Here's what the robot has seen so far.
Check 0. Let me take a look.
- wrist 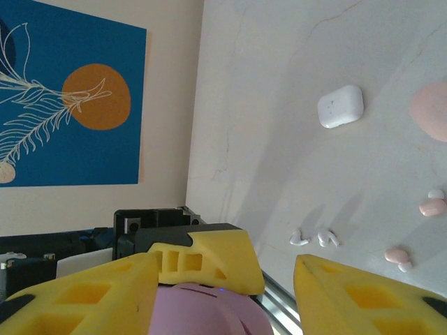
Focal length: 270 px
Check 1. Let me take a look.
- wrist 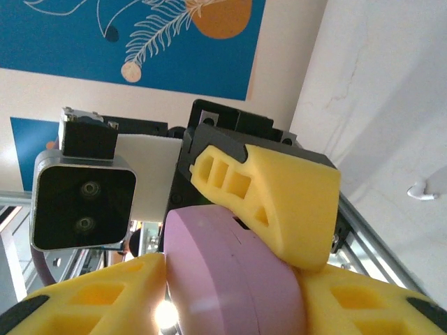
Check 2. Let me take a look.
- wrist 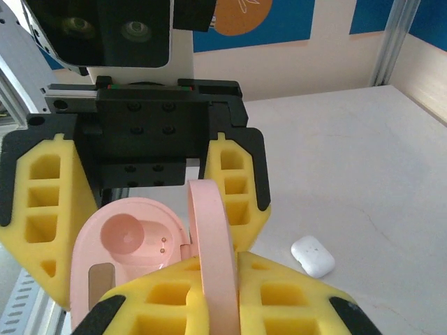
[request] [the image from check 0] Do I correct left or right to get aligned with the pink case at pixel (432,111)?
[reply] right
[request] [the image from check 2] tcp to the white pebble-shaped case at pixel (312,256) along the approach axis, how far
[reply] 8.7 inches
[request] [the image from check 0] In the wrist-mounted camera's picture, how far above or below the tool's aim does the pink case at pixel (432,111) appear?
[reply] up by 0.3 inches
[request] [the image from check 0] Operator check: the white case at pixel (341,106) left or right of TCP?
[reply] right
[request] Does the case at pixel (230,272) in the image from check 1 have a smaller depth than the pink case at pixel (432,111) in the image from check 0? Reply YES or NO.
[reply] YES
